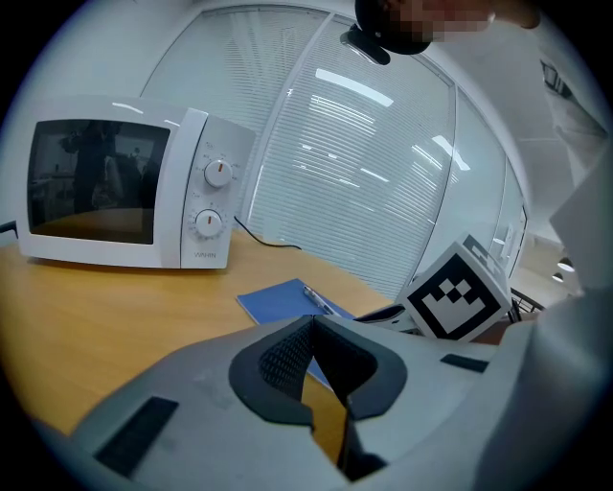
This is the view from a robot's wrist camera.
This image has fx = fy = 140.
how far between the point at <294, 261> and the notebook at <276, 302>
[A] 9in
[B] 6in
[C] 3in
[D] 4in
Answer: [A] 9in
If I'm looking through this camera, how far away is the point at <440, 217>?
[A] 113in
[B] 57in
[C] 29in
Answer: [C] 29in
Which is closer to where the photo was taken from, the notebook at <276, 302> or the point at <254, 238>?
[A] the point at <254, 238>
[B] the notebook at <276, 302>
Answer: [B] the notebook at <276, 302>
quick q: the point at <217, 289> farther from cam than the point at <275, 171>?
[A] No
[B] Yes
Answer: [A] No
